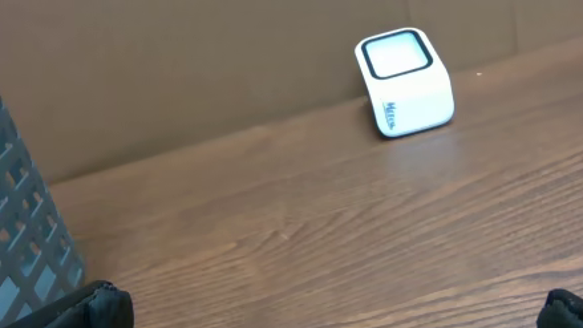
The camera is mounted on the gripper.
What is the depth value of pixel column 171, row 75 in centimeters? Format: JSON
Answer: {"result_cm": 62.9}
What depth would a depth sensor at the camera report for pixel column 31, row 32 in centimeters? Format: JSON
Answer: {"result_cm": 60.4}
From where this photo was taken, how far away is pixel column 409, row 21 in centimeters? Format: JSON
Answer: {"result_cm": 57.8}
